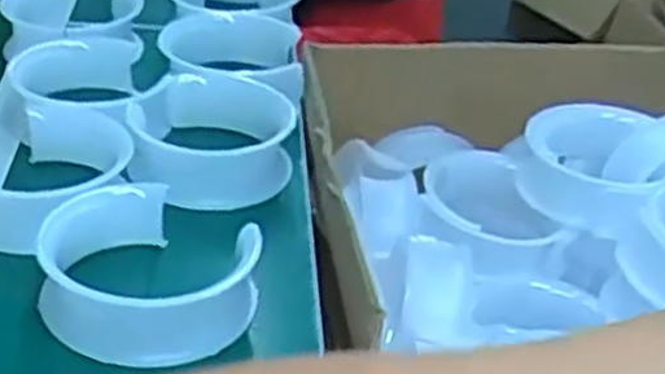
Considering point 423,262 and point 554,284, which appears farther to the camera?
point 554,284

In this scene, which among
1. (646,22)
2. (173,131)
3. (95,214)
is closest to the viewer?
(95,214)

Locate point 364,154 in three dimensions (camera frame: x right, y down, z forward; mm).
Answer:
(29, -31, 965)

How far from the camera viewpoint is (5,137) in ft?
2.744

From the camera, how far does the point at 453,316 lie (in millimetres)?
778

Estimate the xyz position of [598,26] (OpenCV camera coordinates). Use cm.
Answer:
(61.1, -37.2, 246.6)

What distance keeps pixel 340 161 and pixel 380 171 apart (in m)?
0.041

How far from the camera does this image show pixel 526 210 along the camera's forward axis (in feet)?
3.048

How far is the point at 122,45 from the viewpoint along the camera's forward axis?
93.7 centimetres

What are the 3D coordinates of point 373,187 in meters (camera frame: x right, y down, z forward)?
(0.038, 0.001, 0.958)

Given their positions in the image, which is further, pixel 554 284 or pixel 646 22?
pixel 646 22

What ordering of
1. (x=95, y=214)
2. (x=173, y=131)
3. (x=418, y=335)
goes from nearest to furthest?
1. (x=95, y=214)
2. (x=418, y=335)
3. (x=173, y=131)

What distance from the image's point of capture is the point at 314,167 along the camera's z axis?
832mm

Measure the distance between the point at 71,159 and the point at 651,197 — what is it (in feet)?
1.589

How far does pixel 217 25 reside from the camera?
0.963m

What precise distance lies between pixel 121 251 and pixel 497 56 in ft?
1.482

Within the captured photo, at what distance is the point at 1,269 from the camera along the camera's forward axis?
68.0 cm

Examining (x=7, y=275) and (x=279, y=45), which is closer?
(x=7, y=275)

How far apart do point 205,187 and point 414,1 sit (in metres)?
1.272

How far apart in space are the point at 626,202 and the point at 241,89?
340 mm

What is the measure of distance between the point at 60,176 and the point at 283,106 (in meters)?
0.201

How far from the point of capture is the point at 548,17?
253.3cm

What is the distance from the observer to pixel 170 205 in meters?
0.758
